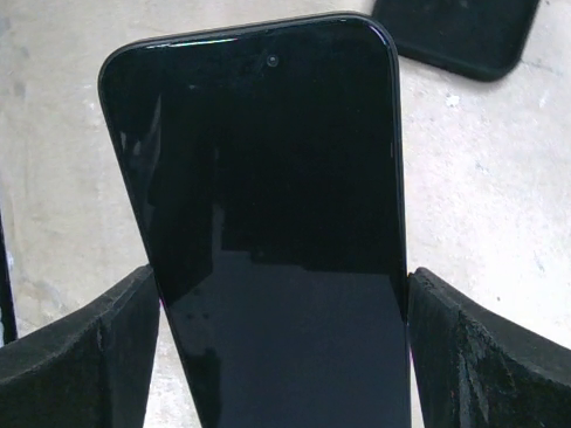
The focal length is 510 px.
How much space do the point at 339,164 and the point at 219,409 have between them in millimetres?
87

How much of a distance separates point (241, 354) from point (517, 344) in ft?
0.279

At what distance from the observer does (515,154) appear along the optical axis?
0.248 meters

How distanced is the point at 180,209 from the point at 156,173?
11mm

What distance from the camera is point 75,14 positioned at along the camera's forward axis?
0.260 m

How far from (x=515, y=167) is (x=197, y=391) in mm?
184

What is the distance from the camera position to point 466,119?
0.250 metres

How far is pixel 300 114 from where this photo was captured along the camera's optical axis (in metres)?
0.126

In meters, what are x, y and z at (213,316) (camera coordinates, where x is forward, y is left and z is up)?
(0.146, 0.021, -0.030)

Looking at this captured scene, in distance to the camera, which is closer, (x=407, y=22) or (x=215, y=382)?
(x=215, y=382)

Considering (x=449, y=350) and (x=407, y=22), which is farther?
(x=407, y=22)

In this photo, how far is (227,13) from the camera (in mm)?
258

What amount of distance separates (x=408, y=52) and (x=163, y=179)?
0.162m

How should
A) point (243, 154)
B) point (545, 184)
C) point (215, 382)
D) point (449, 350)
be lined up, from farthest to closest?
point (545, 184), point (215, 382), point (243, 154), point (449, 350)

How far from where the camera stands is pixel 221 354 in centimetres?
15.1

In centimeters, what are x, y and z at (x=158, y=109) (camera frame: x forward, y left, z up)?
(12.8, 3.2, 2.6)

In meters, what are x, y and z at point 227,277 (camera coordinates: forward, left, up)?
(0.142, 0.016, -0.018)

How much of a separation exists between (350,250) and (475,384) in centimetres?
5.2

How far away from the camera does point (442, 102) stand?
0.251 meters

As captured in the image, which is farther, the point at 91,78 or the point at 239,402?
the point at 91,78

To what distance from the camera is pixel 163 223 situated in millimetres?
138

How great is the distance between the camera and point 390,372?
151mm

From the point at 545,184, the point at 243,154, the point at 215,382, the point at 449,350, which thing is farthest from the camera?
the point at 545,184
